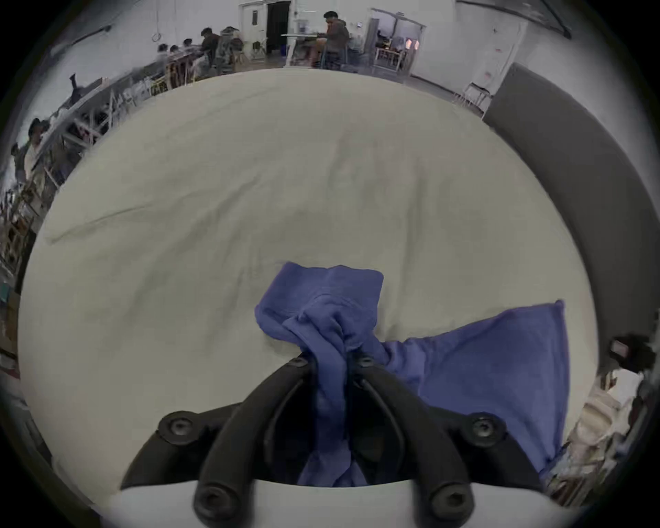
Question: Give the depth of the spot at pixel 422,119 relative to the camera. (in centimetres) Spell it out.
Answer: forty-one centimetres

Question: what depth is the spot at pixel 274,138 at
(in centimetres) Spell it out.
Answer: twenty-six centimetres

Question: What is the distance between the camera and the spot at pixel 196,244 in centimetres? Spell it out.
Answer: nineteen centimetres

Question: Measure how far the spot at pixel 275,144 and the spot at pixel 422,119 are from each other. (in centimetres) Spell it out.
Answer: forty-three centimetres

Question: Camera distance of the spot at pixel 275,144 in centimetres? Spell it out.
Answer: twenty-five centimetres

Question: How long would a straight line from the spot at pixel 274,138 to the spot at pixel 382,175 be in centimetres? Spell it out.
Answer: eighteen centimetres

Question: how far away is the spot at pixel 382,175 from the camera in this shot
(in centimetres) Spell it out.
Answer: twenty-five centimetres

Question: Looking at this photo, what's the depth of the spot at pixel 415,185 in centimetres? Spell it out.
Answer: twenty-five centimetres

